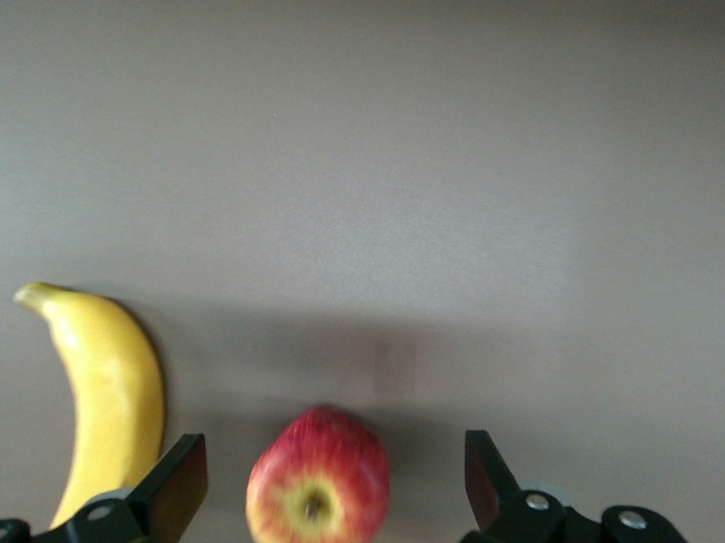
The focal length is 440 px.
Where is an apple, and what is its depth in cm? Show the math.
Pixel: (318, 489)
Edges: (250, 474), (389, 474)
Apparent size = 389 − 250 = 139 px
Actual size ≈ 7.1 cm
Depth = focal length × actual size ÷ apparent size = 440 × 7.1 ÷ 139 = 22.5 cm
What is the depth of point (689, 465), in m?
0.24
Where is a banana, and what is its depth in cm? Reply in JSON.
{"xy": [104, 350], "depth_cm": 23.8}
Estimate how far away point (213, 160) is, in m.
0.25
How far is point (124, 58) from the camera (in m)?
0.25
